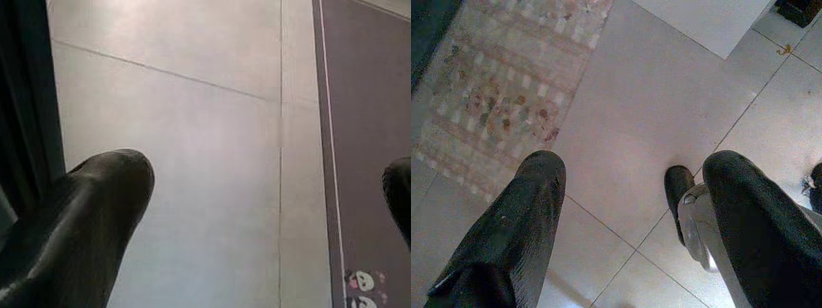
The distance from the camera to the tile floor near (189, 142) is 86.3 cm.
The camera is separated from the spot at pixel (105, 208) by 7.8 cm.
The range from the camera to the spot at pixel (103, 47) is 89.3 cm.
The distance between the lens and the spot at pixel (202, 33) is 100.3 cm.
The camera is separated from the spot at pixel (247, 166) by 88.0 cm.
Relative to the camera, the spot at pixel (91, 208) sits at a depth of 7.2 cm.
